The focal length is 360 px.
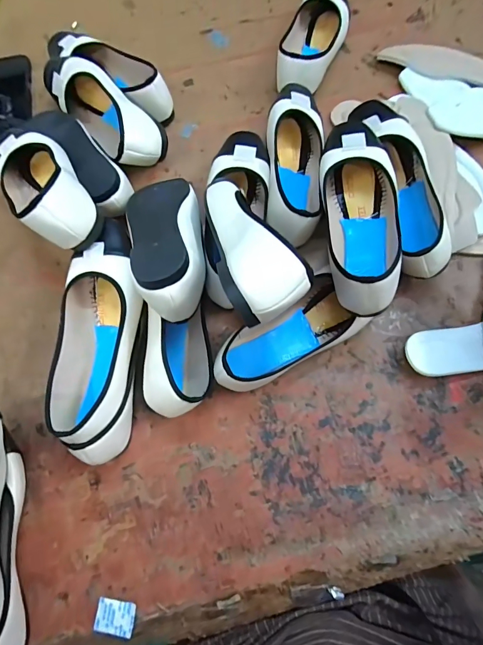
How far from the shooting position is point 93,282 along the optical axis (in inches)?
17.24

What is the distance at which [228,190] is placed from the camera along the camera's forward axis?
1.297 ft

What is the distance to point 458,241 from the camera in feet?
1.50

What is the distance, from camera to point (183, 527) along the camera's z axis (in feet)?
1.29

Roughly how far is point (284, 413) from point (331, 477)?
86 mm

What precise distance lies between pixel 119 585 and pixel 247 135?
55.6 cm

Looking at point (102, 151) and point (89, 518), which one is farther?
point (102, 151)

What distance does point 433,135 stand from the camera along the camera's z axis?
1.561ft

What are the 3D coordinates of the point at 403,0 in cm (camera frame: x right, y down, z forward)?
(28.0, -55.8, 62.2)

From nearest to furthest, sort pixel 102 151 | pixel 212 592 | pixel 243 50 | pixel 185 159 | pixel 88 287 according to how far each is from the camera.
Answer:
pixel 212 592, pixel 88 287, pixel 102 151, pixel 185 159, pixel 243 50

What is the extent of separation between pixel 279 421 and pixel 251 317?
0.577ft

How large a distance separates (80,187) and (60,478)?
13.10 inches

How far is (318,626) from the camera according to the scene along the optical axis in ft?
1.22

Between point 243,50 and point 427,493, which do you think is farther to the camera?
point 243,50

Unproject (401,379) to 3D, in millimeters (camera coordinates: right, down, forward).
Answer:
(193, 68, 431)

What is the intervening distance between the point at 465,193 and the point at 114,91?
19.53 inches

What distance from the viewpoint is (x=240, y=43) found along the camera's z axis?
61.5 cm

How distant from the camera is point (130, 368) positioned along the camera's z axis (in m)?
0.40

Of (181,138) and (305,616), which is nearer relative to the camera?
(305,616)

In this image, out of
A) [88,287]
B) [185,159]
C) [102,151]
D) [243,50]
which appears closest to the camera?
[88,287]

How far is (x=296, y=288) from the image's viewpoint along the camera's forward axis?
11.74 inches

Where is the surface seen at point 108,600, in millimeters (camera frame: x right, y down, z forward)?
(-138, 288, 372)
